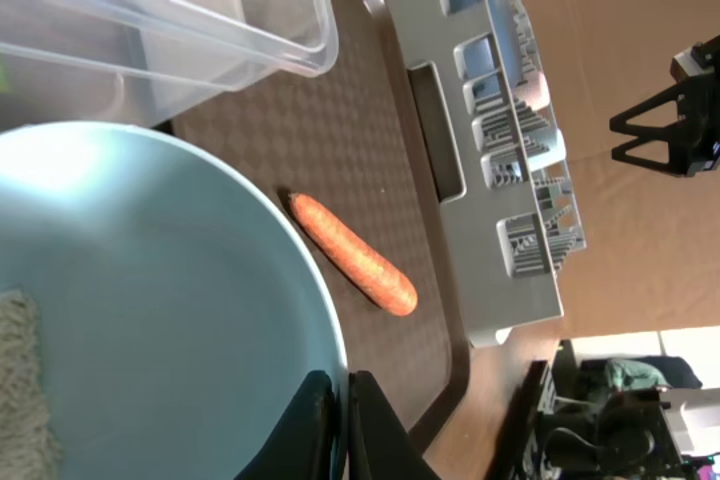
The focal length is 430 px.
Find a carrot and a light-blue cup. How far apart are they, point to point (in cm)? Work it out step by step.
Carrot: at (374, 274), depth ≈ 28.6 cm
Light-blue cup: at (92, 214), depth ≈ 12.0 cm
Offset across the image ≈ 9.5 cm
Depth offset = 28.6 − 12.0 = 16.6 cm
Straight-line distance = √(offset across the image² + depth offset²) = √(9.5² + 16.6²) = 19.1 cm
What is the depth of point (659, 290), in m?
0.921
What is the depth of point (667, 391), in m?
0.485
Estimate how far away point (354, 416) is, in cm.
7.4
